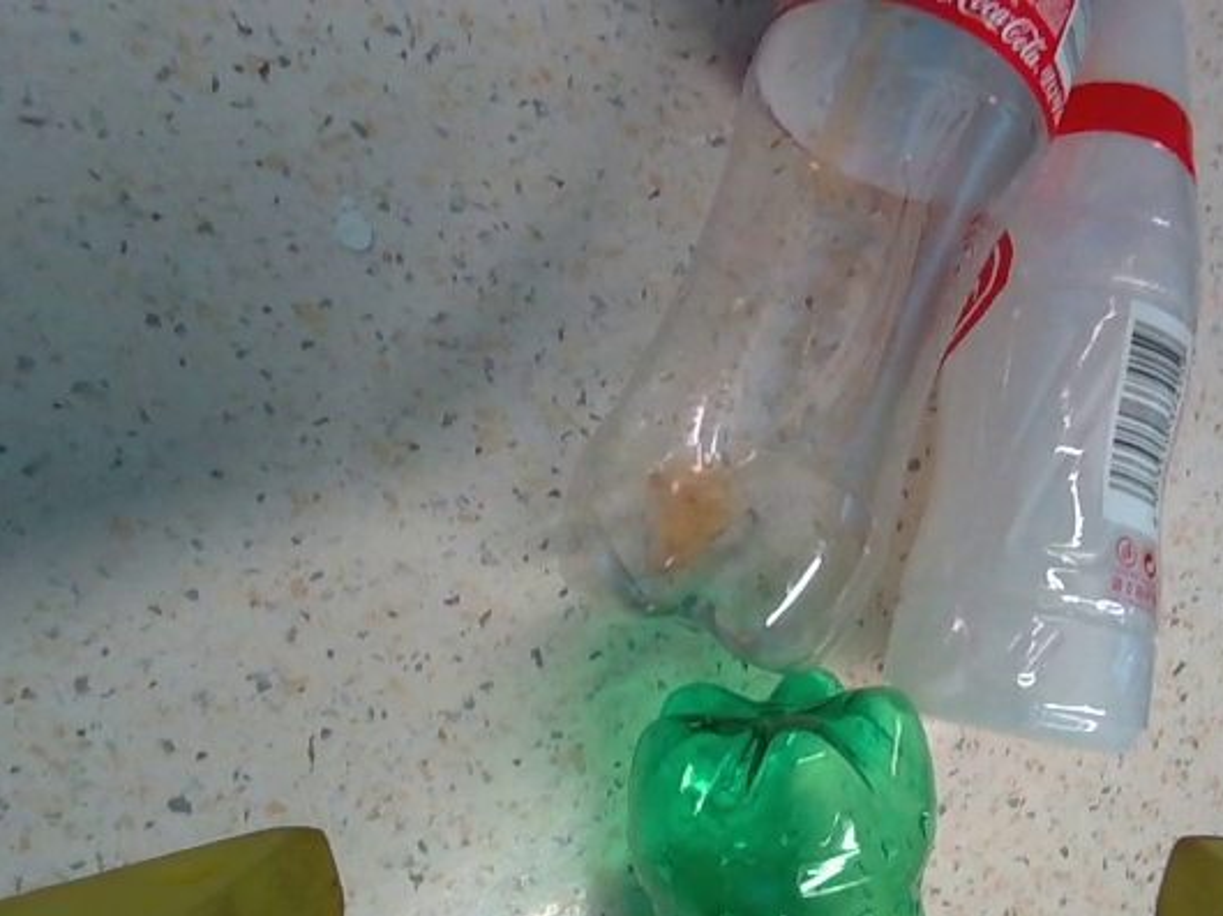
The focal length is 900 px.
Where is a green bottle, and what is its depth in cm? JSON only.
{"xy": [781, 889], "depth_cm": 16.0}
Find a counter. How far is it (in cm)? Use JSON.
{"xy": [273, 462], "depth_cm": 17.4}
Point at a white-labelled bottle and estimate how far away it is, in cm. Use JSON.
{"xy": [1069, 462], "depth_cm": 17.8}
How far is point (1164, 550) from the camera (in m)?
0.260
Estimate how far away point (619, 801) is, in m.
0.204
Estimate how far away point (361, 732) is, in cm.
18.2
